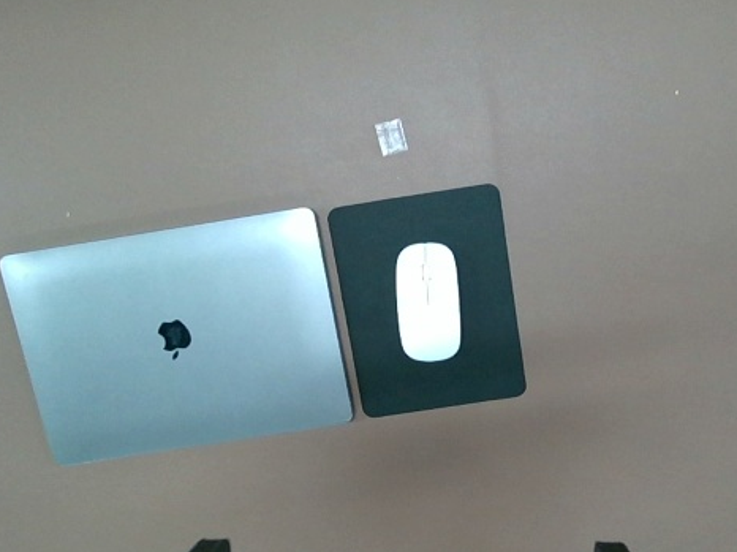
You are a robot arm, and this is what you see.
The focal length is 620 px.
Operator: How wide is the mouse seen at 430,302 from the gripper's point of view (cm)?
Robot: 6.0 cm
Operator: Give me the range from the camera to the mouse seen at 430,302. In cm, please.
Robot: 57.5 cm
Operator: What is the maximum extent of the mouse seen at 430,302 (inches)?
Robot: 4.4 in
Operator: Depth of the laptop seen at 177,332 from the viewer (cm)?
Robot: 58.8 cm
